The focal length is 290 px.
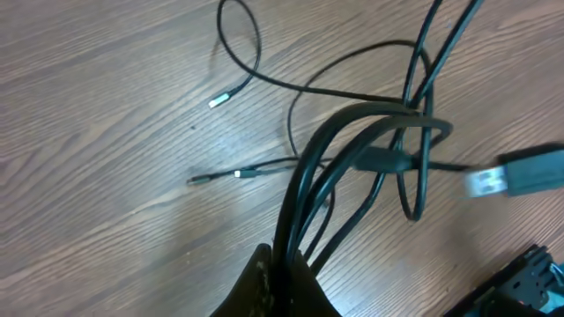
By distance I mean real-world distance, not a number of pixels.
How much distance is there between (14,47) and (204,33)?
235 mm

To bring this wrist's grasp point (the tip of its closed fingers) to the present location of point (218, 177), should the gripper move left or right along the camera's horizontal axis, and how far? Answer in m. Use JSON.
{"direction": "left", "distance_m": 0.087}

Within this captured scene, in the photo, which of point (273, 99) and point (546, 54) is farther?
point (546, 54)

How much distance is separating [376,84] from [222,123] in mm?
252

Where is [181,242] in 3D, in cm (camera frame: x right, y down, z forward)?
(-13.4, 11.1, 37.7)

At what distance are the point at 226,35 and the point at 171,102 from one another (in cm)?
12.6

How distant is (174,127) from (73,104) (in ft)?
0.42

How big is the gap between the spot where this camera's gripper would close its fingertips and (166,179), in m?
0.32

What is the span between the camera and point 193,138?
0.39 m

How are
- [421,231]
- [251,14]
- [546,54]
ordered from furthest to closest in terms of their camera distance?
[546,54], [421,231], [251,14]

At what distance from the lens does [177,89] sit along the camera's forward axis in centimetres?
39.3

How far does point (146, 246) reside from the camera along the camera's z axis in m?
0.37

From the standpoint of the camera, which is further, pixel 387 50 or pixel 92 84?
pixel 387 50

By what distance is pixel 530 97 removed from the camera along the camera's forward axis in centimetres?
52.4

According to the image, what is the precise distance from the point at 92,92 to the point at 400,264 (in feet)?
1.65

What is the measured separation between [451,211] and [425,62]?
248 mm

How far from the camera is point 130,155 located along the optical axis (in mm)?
374

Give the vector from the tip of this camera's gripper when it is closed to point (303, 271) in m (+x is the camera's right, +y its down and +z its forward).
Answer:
(0.006, -0.005, -0.022)

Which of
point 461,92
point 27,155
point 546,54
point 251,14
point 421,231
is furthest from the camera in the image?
point 546,54

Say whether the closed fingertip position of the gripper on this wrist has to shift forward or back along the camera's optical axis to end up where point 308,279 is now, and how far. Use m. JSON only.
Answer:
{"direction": "back", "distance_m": 0.026}

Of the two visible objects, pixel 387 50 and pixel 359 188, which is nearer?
pixel 359 188

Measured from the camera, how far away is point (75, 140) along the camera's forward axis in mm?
362

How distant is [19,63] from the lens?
14.04 inches

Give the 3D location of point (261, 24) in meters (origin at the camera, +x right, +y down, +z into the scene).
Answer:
(-0.032, -0.202, 0.427)

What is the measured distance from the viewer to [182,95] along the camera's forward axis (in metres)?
0.39

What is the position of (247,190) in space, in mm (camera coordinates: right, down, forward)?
(-50, 44, 401)

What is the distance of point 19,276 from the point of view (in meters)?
0.34
